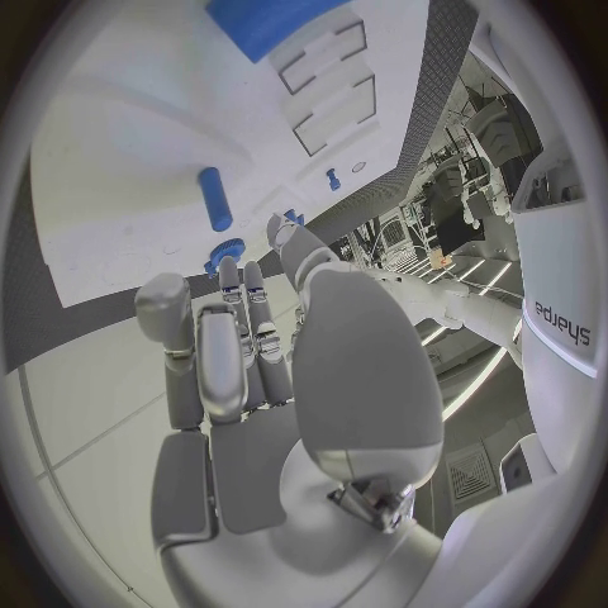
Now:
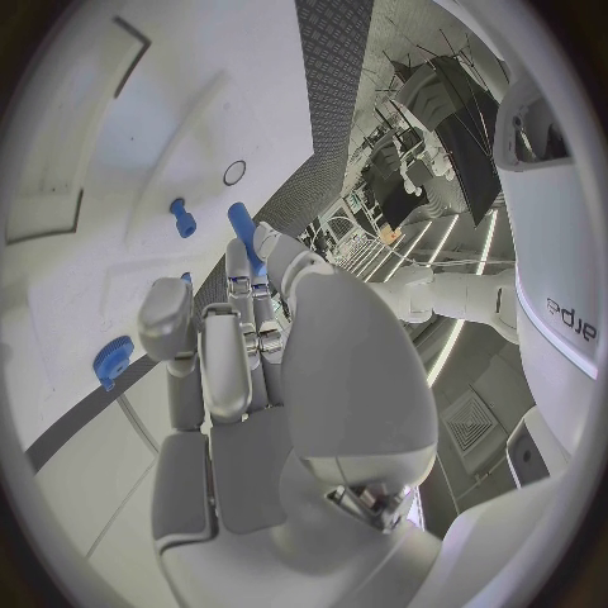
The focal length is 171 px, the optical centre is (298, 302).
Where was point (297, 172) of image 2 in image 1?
[381, 174]
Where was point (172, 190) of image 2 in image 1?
[330, 159]
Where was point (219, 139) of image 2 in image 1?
[359, 145]
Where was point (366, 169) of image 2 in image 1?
[428, 185]
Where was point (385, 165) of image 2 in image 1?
[447, 187]
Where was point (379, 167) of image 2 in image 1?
[441, 187]
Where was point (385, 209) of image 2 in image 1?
[440, 232]
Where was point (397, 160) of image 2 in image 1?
[459, 185]
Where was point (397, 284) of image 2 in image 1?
[437, 288]
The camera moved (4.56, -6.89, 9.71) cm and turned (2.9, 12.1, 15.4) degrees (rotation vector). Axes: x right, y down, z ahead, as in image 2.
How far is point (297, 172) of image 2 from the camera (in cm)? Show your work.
Same point in image 1: (381, 174)
Lens distortion: too large to triangulate
Depth by eye ≈ 21.5 cm
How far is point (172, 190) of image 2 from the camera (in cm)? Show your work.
Same point in image 1: (330, 159)
Lens distortion: too large to triangulate
Depth by eye ≈ 8.4 cm
